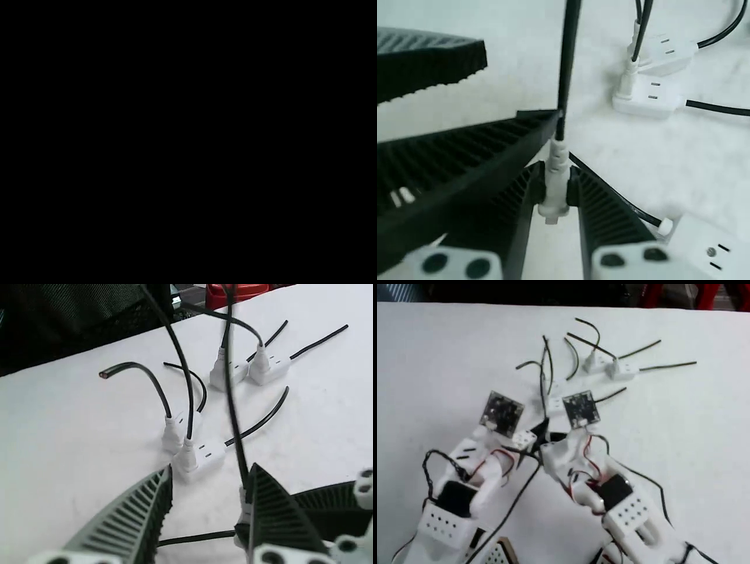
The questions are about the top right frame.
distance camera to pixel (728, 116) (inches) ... 8
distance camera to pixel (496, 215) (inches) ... 4
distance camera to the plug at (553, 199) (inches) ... 5
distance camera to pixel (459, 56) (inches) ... 4
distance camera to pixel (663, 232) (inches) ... 7
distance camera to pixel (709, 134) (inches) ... 8
